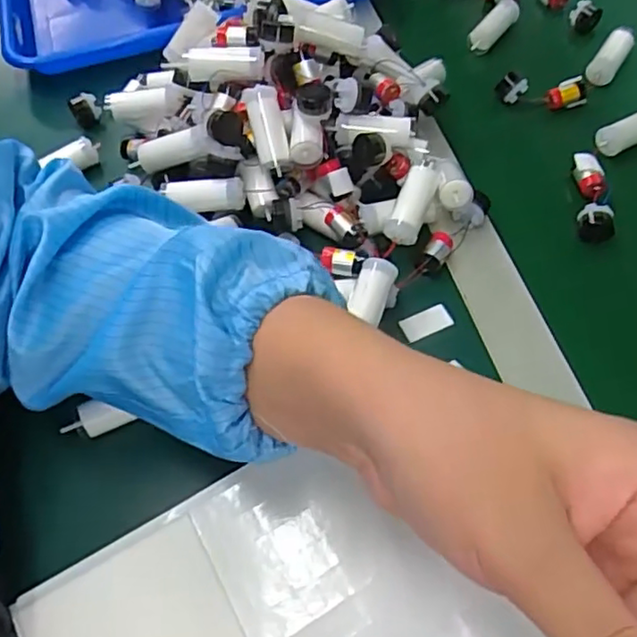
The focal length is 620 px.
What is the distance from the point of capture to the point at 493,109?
49.2 centimetres

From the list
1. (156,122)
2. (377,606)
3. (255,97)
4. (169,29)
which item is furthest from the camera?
(169,29)

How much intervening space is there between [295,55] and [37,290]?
22.2 cm

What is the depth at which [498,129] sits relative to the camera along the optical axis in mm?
492

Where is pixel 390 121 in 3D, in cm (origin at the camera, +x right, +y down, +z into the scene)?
(4.7, -12.9, 40.0)

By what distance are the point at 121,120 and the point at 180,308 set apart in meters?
0.251

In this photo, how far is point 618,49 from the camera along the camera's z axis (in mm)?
483

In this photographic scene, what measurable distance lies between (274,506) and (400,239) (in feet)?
0.564

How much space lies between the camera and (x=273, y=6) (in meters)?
0.446

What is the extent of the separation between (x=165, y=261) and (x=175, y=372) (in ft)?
0.163

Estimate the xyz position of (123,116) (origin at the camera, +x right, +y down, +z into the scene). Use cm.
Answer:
(-14.2, -14.7, 44.5)

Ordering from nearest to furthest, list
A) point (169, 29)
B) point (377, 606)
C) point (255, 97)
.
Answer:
point (377, 606), point (255, 97), point (169, 29)

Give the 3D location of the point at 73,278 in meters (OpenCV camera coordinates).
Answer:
(-0.112, -0.019, 0.283)

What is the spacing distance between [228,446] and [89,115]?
33.1 centimetres

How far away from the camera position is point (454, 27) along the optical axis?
0.558 m

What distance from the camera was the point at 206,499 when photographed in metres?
0.330

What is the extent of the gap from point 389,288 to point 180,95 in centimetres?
20.9

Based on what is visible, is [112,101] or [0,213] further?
[112,101]

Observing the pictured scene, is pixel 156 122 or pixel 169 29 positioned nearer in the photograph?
pixel 156 122

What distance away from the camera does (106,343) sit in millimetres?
277

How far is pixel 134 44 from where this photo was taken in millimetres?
501

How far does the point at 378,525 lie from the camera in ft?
1.056

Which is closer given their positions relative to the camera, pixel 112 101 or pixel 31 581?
pixel 31 581
